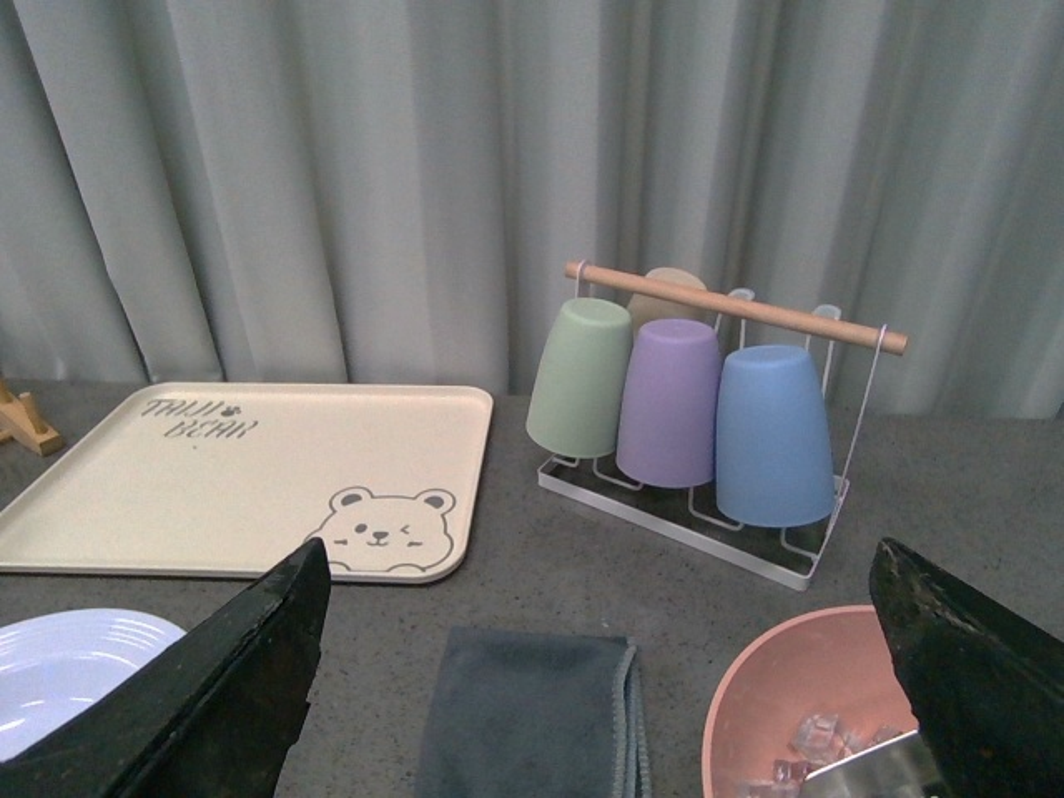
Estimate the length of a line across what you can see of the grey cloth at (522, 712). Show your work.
Actual span ≈ 12.4 cm
Opposite edges: (428, 712), (644, 712)
Span in pixels = 644 - 428 = 216 px
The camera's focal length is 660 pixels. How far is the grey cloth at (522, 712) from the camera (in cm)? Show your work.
Distance = focal length × actual span / span in pixels = 660 × 12.4 / 216 = 37.9 cm
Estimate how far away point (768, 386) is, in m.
0.415
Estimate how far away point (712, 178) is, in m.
0.595
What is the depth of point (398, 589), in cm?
47.2
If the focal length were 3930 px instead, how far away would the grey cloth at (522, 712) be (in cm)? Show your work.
Distance = focal length × actual span / span in pixels = 3930 × 12.4 / 216 = 225.6 cm
